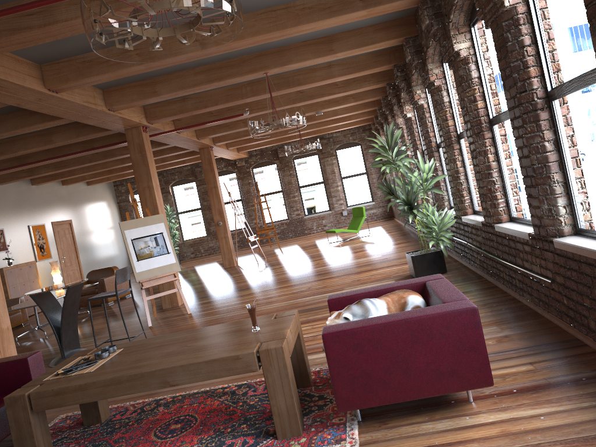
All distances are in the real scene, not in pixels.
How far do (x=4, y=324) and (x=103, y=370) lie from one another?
1.75 metres

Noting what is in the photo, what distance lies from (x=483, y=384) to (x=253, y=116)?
4811mm

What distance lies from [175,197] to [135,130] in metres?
9.83

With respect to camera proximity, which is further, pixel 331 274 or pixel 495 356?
pixel 331 274

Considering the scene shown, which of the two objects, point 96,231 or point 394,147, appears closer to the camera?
point 394,147

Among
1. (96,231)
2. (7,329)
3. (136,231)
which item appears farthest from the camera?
(96,231)

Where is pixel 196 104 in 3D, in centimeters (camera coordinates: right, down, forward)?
(-168, -196, 845)

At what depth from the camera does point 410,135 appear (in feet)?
31.7

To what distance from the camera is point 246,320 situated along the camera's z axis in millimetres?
3902

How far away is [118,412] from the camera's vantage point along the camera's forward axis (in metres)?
4.09

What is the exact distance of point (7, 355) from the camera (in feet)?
14.7

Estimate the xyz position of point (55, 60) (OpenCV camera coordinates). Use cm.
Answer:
(-266, -178, 560)

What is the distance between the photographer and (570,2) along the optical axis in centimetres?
312

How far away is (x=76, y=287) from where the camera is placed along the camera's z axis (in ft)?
21.0

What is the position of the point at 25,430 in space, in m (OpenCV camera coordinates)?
(-1.64, 1.25, 3.18)

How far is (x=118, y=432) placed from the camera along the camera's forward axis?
3.69 meters

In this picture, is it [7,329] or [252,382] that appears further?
[7,329]

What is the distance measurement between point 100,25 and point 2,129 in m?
5.91

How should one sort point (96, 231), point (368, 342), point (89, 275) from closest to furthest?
point (368, 342), point (89, 275), point (96, 231)

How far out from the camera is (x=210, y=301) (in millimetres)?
8506

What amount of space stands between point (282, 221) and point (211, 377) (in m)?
14.8

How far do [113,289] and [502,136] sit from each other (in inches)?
348

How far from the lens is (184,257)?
18.2 meters
